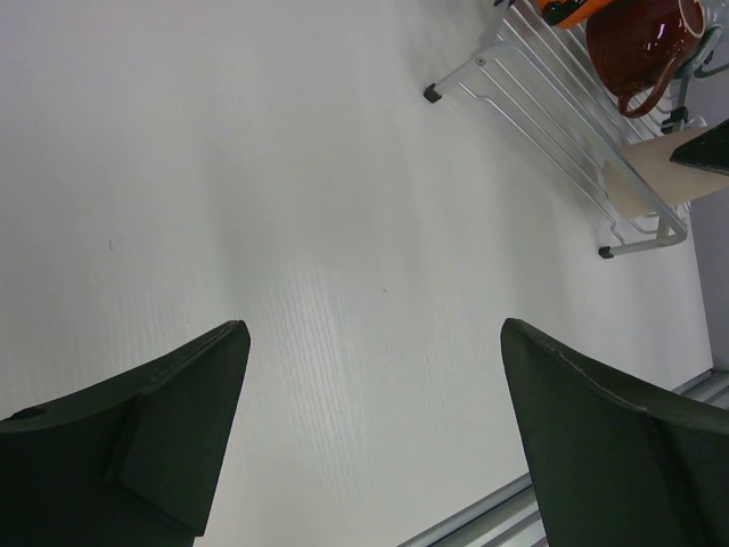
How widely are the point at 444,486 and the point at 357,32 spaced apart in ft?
1.333

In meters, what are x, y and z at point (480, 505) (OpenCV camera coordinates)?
(0.103, 0.217, 0.415)

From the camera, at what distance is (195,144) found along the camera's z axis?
12.16 inches

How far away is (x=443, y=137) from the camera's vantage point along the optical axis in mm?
424

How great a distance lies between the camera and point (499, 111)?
1.519 feet

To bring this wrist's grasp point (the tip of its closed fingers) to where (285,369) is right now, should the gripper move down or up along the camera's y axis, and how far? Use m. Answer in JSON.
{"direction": "down", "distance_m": 0.052}

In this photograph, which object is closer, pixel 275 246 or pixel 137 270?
pixel 137 270

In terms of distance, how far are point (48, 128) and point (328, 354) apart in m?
0.236

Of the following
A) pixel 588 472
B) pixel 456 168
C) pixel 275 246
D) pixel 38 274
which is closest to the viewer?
pixel 588 472

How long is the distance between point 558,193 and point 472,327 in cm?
20.2

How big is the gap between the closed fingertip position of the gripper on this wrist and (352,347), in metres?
0.214

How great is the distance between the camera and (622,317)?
0.553 meters

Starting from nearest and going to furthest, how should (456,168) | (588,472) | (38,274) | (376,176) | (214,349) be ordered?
1. (588,472)
2. (214,349)
3. (38,274)
4. (376,176)
5. (456,168)

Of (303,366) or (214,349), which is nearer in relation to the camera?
(214,349)

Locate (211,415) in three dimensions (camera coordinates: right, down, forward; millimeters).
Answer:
(-42, 38, 118)

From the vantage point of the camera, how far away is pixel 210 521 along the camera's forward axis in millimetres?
295

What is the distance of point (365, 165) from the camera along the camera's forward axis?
377 millimetres

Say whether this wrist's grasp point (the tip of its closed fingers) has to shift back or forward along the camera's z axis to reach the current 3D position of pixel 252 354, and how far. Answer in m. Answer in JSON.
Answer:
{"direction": "forward", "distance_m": 0.169}

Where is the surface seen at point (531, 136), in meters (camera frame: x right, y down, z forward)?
(0.177, -0.152, 0.487)

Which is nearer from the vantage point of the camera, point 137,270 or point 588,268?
point 137,270

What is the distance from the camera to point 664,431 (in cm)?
6.4

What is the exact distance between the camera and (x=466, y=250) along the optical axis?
0.427 m

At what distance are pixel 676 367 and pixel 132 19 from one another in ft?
2.393

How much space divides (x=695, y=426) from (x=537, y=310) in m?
0.432

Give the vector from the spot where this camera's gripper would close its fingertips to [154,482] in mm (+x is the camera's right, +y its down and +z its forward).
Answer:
(-44, 23, -61)

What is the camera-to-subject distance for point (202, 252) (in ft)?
1.003

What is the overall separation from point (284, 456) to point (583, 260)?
1.307ft
